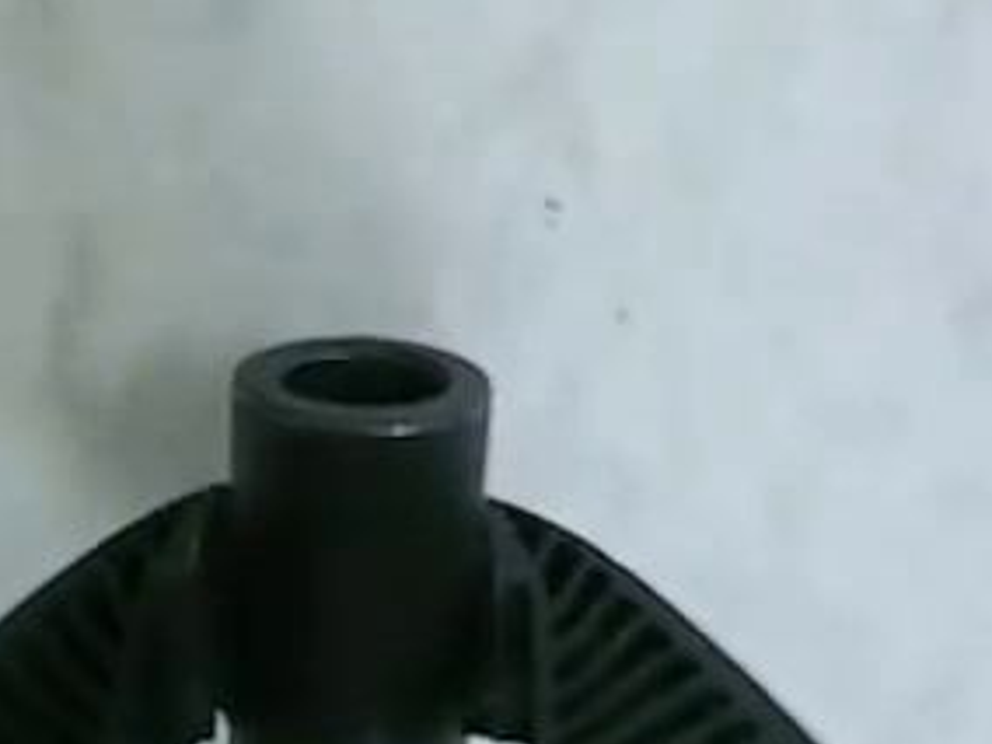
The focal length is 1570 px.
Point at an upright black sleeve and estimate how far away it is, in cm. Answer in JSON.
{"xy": [361, 448], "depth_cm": 11.0}
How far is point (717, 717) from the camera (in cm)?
10.1
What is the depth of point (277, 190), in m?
0.132
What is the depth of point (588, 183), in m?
0.133
